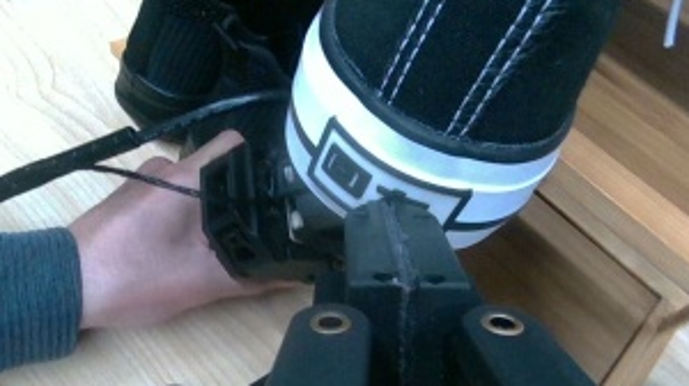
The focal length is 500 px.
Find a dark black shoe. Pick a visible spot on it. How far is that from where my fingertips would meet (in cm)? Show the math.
Where the fingertips would meet: pixel (376, 251), depth ≈ 11.2 cm
Dark black shoe: pixel (458, 33), depth ≈ 12.3 cm
Forward = object depth − fingertip depth = 12.3 − 11.2 = 1.1 cm
Right of the fingertips ≈ 2.1 cm
Down from the fingertips ≈ -5.3 cm
Distance = √(forward² + right² + down²) = √(1.1² + 2.1² + (-5.3)²) = 5.8 cm
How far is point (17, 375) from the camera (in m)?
0.265
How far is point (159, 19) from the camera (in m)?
0.312
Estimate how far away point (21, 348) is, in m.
0.223
